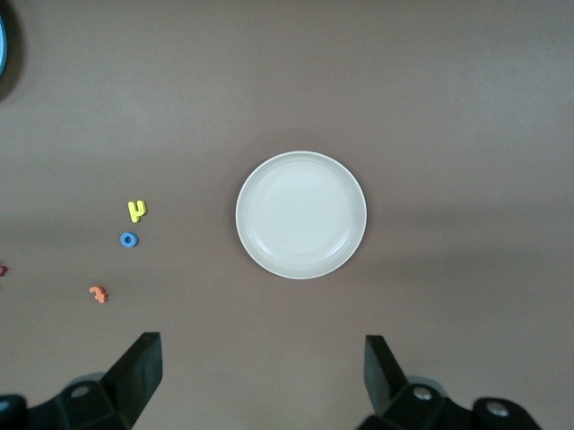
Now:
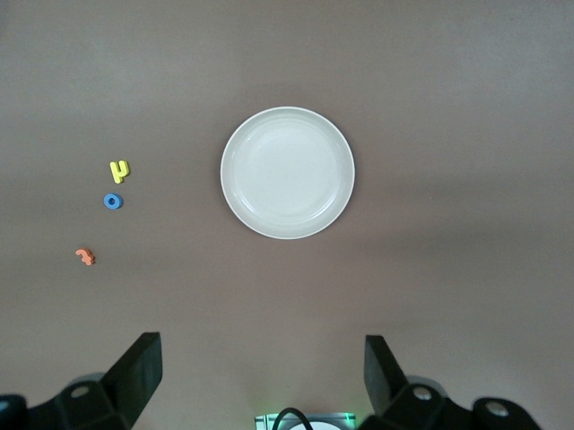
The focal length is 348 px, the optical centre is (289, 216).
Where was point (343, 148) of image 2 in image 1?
[356, 190]
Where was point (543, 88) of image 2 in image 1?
[546, 134]
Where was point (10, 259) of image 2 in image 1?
[24, 296]
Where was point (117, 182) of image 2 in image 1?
[134, 221]
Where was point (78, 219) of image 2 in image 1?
[93, 257]
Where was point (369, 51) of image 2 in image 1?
[380, 100]
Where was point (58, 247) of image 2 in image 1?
[72, 285]
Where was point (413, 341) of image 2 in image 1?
hidden
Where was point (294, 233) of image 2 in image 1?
[307, 273]
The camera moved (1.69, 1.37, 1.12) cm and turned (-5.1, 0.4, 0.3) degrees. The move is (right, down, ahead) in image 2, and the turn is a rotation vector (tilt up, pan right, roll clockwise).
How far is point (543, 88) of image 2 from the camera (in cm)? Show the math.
In image 1: (546, 134)
Lens distortion: small
Corrected for the turn = (546, 134) rotated by (5.1, -0.4, -0.3) degrees = (548, 100)
Shift in y = 100 − 88 = 12 px
Pixels from centre = 100 − 216 = -116 px
Depth = (focal length × move down − pixels from centre × move ahead) / shift = (348 × 1.37 − (-116) × 1.12) / 12 = (476.76 − (-129.92)) / 12 = 606.68 / 12 = 50.6 cm
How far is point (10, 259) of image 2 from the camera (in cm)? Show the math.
In image 1: (24, 296)
Lens distortion: small
Corrected for the turn = (24, 296) rotated by (5.1, -0.4, -0.3) degrees = (25, 266)
Shift in x = 25 − 10 = 15 px
Pixels from centre = 25 − 289 = -264 px
Depth = (focal length × move right − pixels from centre × move ahead) / shift = (348 × 1.69 − (-264) × 1.12) / 15 = (588.12 − (-295.68)) / 15 = 883.8 / 15 = 58.9 cm
